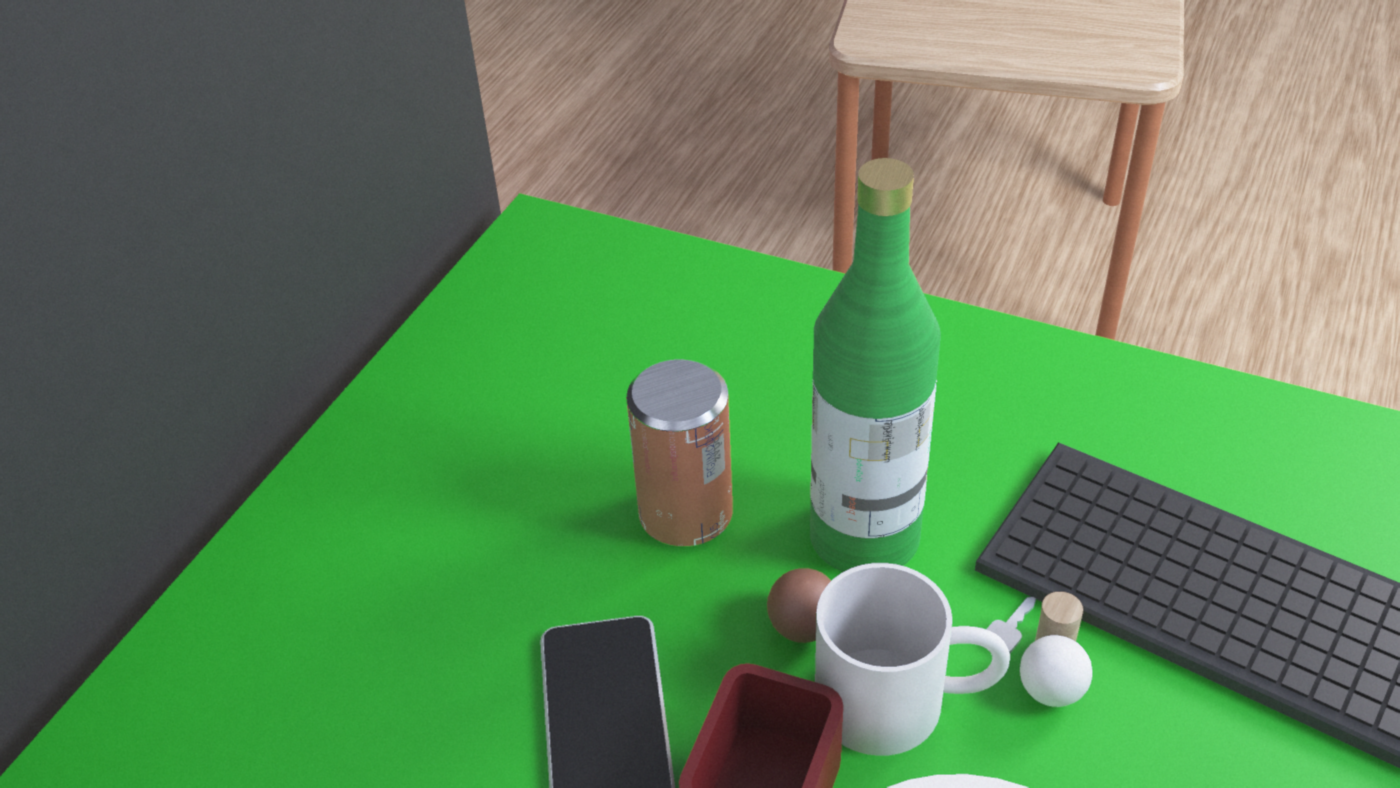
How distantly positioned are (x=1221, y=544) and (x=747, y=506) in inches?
12.55

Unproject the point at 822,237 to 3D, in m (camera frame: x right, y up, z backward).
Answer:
(0.196, 0.250, -2.288)

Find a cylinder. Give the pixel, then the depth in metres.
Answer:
(1060,616), 0.881 metres

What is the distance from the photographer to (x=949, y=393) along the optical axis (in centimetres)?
108.4

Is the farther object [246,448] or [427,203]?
[427,203]

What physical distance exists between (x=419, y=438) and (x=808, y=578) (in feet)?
1.11

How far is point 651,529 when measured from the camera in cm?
98.3

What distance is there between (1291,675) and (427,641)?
0.54 meters

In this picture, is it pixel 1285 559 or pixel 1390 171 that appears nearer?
pixel 1285 559

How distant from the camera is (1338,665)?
0.88 m

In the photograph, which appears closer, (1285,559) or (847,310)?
(847,310)

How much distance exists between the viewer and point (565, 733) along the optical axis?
0.87 metres

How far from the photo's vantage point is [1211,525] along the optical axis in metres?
0.96

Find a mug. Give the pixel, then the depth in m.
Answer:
[893, 635], 0.900 m

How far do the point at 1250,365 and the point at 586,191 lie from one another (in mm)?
1084

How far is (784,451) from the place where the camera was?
104.8cm

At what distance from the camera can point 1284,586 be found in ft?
3.03

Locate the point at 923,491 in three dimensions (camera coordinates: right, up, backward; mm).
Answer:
(146, -64, -936)

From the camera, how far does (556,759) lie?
861mm
